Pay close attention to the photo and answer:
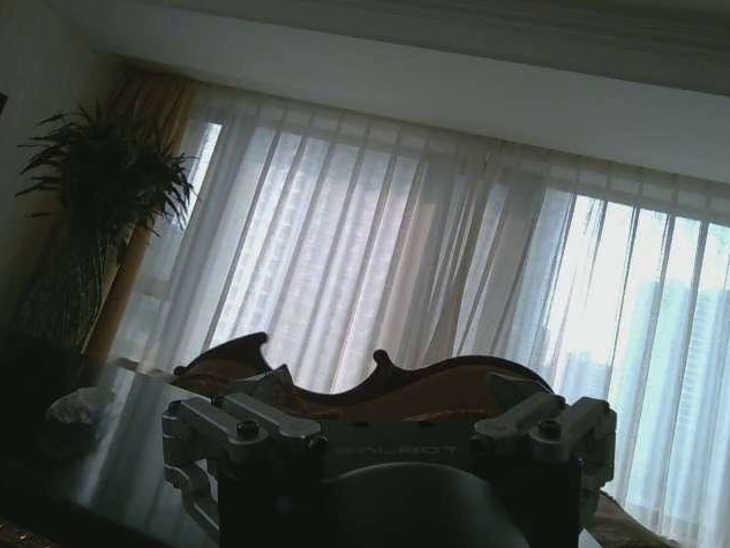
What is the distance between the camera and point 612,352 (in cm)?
243.1

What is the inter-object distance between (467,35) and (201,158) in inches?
75.32

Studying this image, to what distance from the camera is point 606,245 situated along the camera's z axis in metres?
2.560

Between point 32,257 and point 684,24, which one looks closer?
point 684,24

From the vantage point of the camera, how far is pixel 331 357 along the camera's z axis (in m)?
2.605

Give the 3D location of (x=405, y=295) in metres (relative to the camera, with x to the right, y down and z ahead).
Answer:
(0.234, 0.128, 2.624)

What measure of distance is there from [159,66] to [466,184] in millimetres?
2109

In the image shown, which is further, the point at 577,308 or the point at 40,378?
the point at 577,308

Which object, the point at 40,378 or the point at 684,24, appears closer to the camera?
the point at 40,378

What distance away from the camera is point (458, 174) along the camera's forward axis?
8.966 feet

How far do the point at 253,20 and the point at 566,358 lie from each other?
7.629 feet

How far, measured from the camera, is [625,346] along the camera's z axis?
2.424 metres

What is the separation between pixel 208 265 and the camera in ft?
9.254

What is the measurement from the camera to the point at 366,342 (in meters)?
2.595

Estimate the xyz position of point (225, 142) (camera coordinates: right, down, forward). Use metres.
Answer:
(-0.929, -0.877, 2.993)

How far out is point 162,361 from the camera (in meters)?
2.729

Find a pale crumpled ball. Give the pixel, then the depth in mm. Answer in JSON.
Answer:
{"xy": [77, 404], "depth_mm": 462}

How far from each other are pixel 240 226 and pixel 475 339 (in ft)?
5.218
